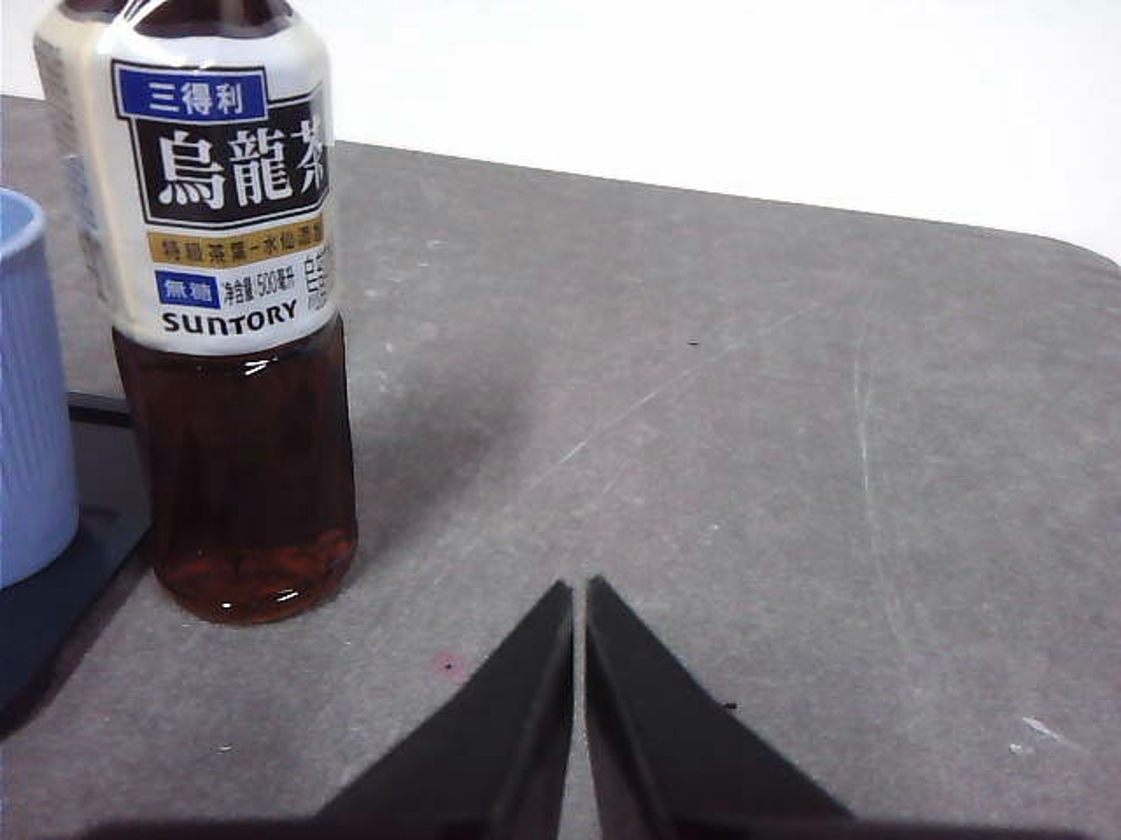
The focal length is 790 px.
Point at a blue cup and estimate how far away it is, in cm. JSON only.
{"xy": [37, 450], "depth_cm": 23.4}
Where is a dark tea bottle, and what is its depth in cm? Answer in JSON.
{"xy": [188, 104], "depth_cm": 16.6}
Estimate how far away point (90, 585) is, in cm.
24.9
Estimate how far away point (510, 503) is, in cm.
31.5
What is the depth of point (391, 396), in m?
0.37
